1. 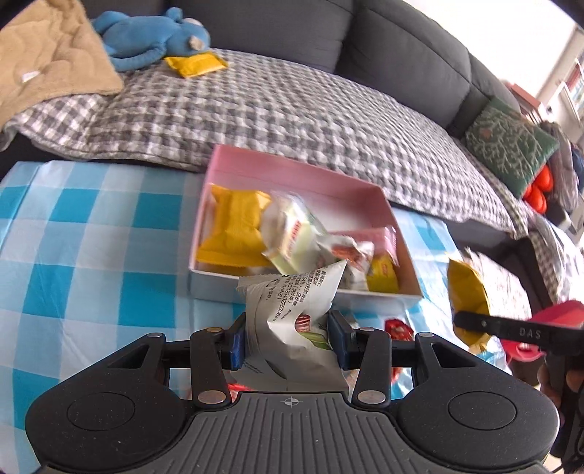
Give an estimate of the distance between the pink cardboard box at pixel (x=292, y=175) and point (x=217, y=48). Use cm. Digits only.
54.0

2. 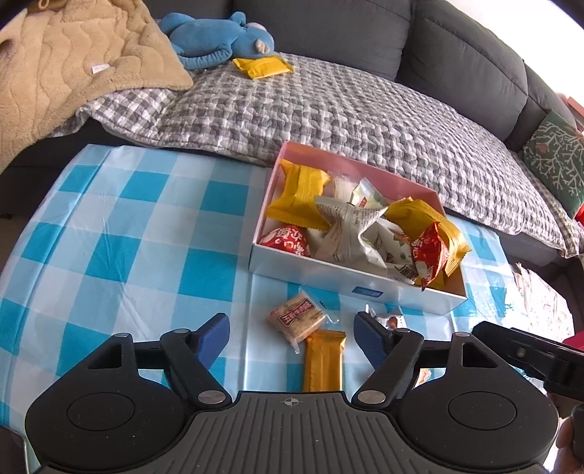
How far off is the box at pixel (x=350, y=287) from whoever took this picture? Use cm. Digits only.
27.2

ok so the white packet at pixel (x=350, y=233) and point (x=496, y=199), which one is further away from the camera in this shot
point (x=496, y=199)

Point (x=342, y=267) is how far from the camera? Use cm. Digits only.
24.9

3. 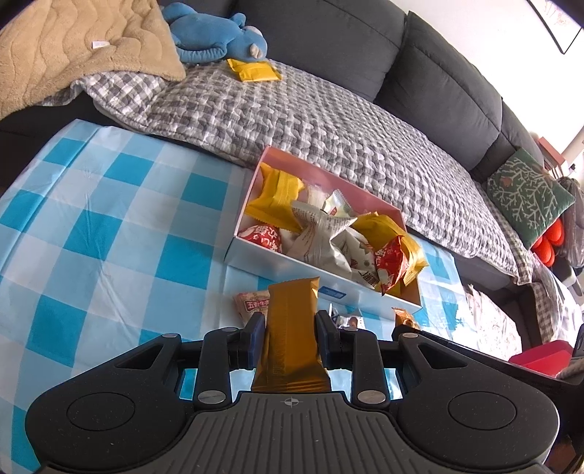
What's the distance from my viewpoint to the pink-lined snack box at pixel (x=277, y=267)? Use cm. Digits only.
28.3

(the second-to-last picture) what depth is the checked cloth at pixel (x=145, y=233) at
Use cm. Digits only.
27.4

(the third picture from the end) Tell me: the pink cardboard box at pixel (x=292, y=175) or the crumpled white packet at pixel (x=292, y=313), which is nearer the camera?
crumpled white packet

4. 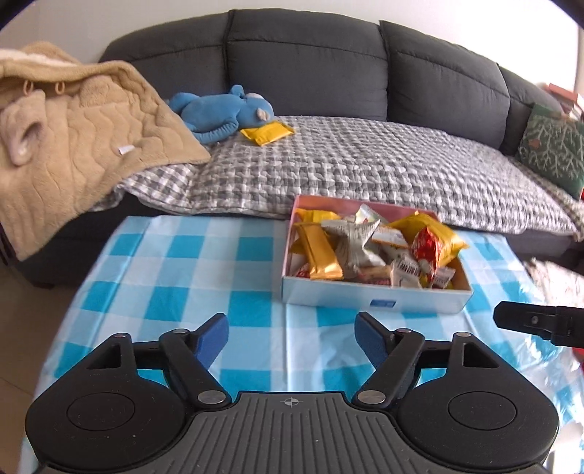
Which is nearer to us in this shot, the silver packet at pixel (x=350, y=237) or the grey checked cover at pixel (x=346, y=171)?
silver packet

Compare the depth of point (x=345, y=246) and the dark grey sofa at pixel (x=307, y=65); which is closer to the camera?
point (x=345, y=246)

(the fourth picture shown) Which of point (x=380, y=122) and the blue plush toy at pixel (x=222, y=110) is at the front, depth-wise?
blue plush toy at pixel (x=222, y=110)

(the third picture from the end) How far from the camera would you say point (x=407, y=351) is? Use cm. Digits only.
8.1

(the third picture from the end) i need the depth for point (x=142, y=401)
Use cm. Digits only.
5.4

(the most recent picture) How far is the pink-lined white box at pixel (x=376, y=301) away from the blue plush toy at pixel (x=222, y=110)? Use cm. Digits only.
61.4

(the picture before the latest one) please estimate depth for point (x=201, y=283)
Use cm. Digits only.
26.7

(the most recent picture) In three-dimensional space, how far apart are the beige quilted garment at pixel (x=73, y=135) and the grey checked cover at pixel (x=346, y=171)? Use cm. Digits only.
63.3

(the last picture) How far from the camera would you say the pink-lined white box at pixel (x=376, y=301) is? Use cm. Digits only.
31.4

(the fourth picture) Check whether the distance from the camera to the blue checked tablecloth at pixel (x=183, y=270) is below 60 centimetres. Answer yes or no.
Yes

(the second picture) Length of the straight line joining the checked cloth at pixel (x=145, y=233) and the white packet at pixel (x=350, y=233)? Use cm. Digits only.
21.9

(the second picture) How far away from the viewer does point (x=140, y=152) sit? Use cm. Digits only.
34.2

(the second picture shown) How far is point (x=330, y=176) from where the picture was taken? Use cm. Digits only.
36.9

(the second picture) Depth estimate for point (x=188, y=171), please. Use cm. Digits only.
34.3

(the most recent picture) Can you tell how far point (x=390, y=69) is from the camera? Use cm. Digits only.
79.1

